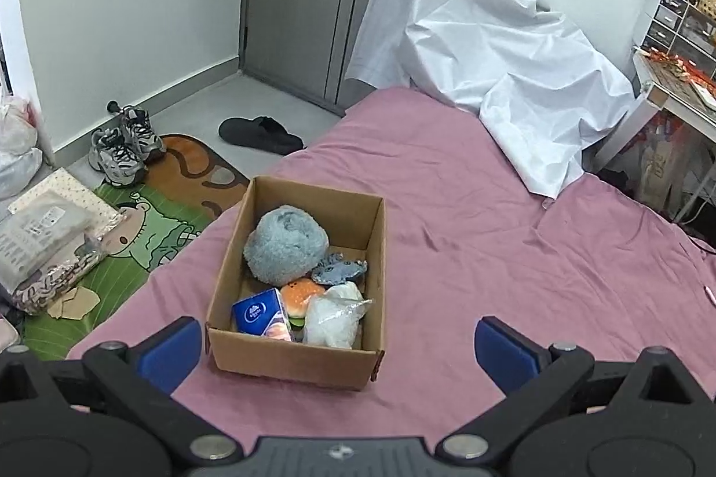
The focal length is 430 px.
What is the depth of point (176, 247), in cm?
106.5
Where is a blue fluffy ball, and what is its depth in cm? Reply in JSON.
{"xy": [285, 243], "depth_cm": 44.2}
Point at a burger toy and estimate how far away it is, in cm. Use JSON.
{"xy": [300, 295], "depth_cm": 45.2}
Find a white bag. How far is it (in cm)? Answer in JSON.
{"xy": [336, 322], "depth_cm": 38.8}
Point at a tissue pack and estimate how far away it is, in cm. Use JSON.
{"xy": [261, 312], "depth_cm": 42.4}
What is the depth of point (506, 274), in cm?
53.9
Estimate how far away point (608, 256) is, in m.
0.59
